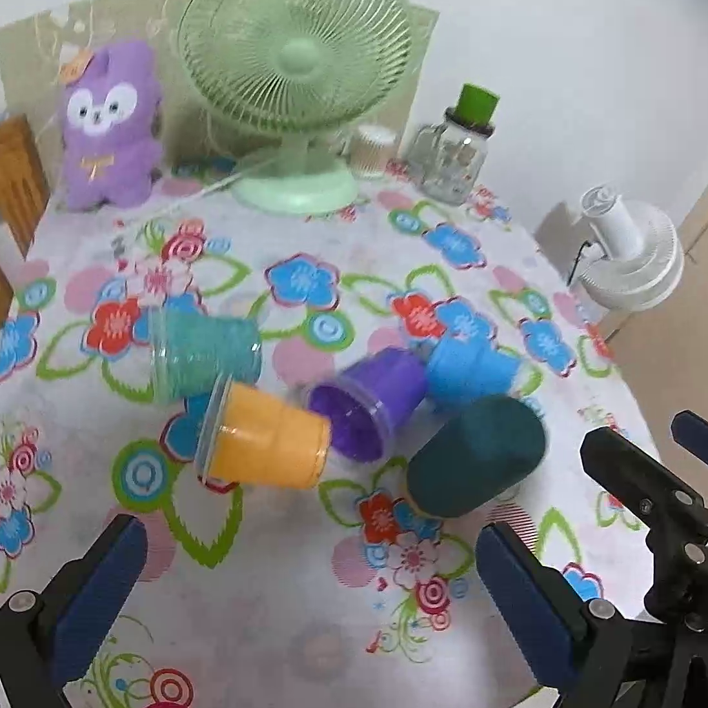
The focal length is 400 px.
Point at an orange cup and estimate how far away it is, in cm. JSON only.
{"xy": [256, 439], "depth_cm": 24.0}
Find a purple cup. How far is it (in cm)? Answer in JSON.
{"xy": [374, 395], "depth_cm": 25.1}
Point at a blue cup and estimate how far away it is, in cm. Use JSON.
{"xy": [464, 372], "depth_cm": 29.8}
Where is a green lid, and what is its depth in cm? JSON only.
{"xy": [474, 110], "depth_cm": 38.6}
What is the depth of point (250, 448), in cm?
23.9
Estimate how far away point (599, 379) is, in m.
0.392
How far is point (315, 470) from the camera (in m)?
0.254
